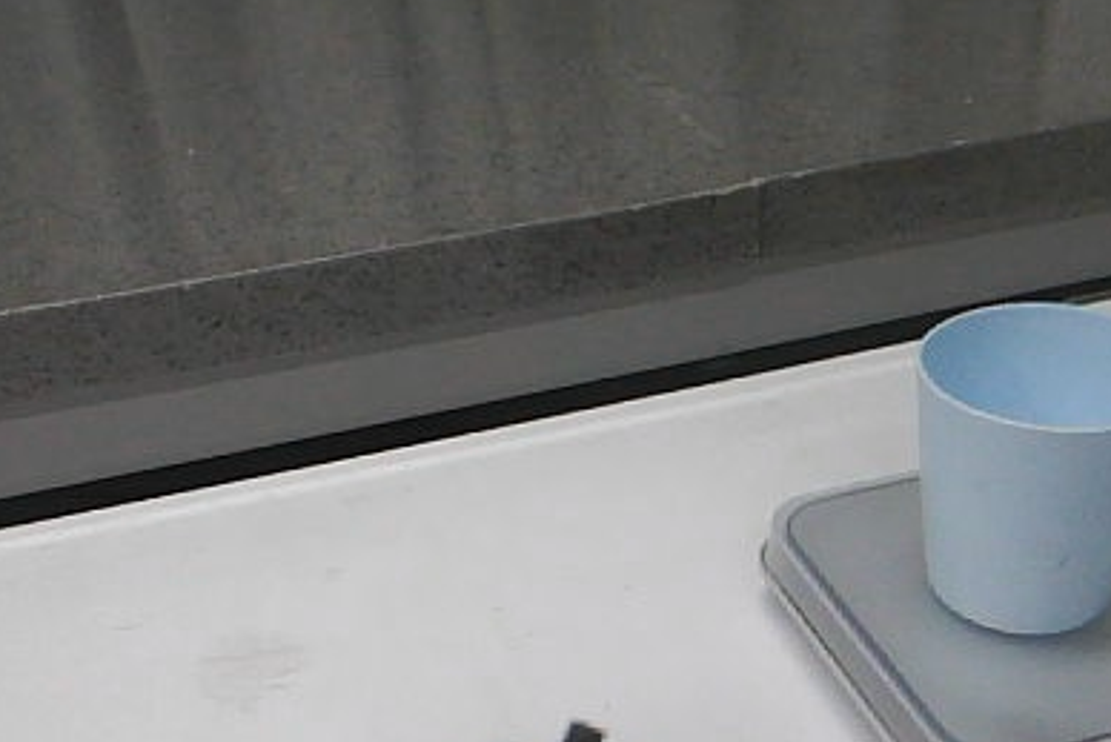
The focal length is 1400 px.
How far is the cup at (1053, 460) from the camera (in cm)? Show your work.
True span ~ 10.1 cm
Edges: (1053, 305), (1053, 631)
Span in the image = 631 - 305 = 326 px
Distance from the camera = focal length * true span / span in the image = 1400 * 10.1 / 326 = 43.4 cm
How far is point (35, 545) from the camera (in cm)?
58.2
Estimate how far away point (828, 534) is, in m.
0.490
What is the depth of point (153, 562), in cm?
56.7
